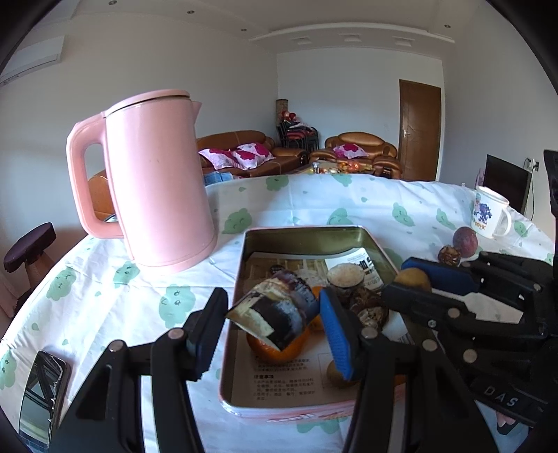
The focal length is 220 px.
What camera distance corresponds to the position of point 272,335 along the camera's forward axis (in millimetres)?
94

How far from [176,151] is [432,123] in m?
4.592

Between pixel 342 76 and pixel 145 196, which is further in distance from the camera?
pixel 342 76

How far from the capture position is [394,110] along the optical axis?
9.995 feet

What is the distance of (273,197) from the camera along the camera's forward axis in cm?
38.1

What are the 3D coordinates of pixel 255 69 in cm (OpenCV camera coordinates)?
(-33.9, -323.2, 312.2)

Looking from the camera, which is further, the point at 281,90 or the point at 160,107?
the point at 281,90

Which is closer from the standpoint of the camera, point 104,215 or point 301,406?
point 301,406

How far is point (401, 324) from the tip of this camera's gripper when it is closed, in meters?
0.129

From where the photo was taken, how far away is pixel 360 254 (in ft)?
0.825

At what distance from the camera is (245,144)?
2.895 metres

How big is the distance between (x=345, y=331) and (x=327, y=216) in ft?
1.004

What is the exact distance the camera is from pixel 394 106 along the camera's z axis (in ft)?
9.836

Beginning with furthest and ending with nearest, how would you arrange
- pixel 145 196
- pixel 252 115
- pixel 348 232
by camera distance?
pixel 252 115 > pixel 348 232 > pixel 145 196

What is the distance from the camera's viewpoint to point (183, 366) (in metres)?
0.063

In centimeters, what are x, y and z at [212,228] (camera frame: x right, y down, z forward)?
(-9.1, -1.6, 31.2)

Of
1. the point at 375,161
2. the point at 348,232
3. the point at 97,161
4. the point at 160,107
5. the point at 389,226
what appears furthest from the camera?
the point at 375,161

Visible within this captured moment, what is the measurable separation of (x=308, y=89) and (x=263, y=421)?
4.814m

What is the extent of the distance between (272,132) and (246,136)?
123.1cm

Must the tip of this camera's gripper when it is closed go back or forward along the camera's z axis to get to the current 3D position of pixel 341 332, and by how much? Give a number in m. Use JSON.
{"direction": "back", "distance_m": 0.053}

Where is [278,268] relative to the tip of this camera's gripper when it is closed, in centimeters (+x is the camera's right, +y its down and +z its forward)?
(0.7, 0.2, 12.4)

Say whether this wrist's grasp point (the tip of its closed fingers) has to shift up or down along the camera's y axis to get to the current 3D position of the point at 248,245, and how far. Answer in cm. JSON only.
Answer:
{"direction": "up", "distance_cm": 2.6}

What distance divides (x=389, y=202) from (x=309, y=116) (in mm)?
4318

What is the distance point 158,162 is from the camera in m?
0.206

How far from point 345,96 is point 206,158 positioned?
307.9 cm

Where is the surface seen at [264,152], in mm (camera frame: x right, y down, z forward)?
(-119, -1287, 2995)

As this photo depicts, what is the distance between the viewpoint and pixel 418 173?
3373mm
